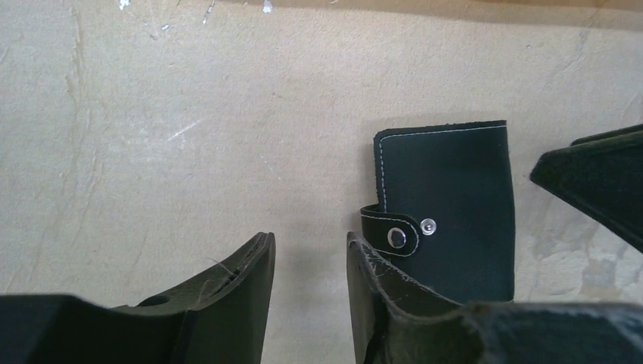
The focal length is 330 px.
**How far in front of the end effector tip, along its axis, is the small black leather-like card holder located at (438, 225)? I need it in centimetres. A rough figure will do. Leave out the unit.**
2

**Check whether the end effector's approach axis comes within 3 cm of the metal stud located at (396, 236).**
nope

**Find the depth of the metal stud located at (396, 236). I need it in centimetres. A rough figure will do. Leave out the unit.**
17

